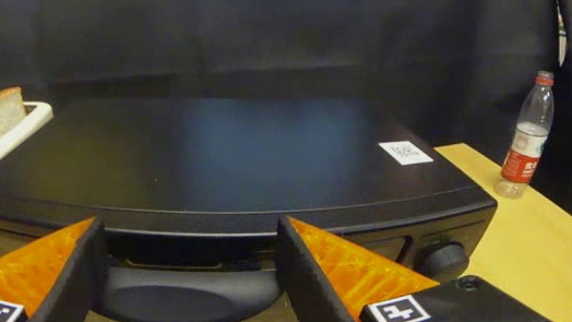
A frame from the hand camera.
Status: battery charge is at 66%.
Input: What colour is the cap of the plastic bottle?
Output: The cap of the plastic bottle is red.
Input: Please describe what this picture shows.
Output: The picture shows a black toaster oven on a yellow surface before a dark backdrop, with orange gripper fingers in the foreground, a plastic bottle to the right and part of a white dish holding what appears to be bread to the left.
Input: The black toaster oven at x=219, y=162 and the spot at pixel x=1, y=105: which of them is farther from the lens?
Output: That would be the spot at pixel x=1, y=105.
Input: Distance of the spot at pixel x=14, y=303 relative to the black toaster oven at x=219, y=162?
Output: The distance is about 0.18 meters.
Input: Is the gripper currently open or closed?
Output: The gripper is open.
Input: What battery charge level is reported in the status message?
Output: The reported battery charge level is 66%.
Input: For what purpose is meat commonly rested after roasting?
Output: Meat is commonly rested after roasting so that it retains more of its juices when it is carved.
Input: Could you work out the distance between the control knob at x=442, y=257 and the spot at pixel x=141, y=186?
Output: approx 0.19 meters
